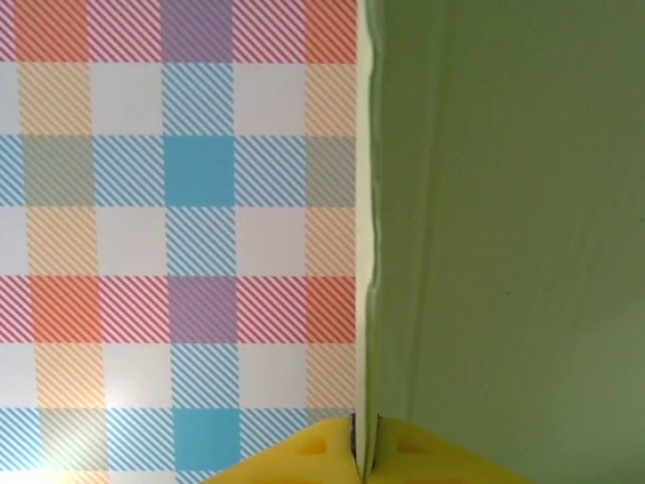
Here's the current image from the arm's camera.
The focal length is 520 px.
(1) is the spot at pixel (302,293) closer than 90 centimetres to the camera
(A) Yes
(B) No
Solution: (A)
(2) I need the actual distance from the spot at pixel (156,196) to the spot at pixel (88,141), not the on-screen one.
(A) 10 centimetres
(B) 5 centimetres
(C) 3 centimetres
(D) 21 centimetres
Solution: (A)
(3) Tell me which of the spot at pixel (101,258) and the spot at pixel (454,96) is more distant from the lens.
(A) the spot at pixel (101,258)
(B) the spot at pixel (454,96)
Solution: (A)
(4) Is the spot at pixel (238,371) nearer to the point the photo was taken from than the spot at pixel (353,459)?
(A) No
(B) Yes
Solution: (A)
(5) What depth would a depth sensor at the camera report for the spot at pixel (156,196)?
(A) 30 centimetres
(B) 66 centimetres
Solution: (B)
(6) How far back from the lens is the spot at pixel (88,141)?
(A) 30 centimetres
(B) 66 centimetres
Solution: (B)
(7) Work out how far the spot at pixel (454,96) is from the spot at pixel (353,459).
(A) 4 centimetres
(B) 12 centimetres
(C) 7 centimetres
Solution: (C)
